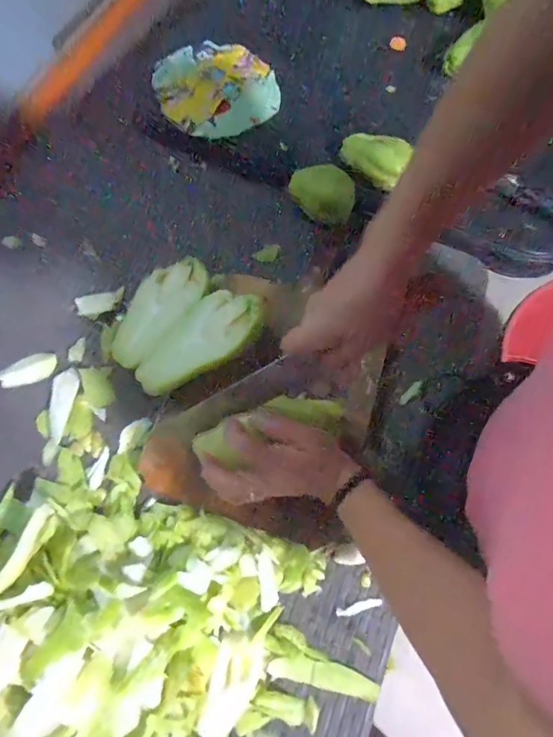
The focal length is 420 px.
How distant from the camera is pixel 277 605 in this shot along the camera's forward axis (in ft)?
1.470

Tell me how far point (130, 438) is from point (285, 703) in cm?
32.1

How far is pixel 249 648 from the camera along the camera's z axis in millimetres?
423

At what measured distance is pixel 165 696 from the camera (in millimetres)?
396

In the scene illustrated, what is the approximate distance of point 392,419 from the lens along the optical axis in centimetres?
39.9

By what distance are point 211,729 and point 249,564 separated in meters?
0.144

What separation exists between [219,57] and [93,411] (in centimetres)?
65.8

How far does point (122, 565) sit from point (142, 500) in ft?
0.242

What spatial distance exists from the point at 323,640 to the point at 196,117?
761 millimetres

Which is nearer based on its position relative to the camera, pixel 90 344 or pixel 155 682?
pixel 155 682

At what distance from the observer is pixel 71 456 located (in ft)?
1.642

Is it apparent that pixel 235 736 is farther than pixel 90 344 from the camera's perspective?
No

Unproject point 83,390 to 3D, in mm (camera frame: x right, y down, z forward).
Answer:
(-241, 28, 524)

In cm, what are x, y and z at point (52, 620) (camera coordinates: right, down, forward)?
(-21.4, 24.1, 40.0)

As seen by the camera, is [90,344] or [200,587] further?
[90,344]

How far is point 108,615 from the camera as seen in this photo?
39.4 centimetres

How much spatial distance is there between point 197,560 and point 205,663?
9.3cm

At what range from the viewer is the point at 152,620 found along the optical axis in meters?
0.400

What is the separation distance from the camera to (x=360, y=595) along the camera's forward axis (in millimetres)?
452

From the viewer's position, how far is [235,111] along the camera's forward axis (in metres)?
0.670

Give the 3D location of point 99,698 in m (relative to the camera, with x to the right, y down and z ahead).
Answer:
(-0.165, 0.309, 0.392)
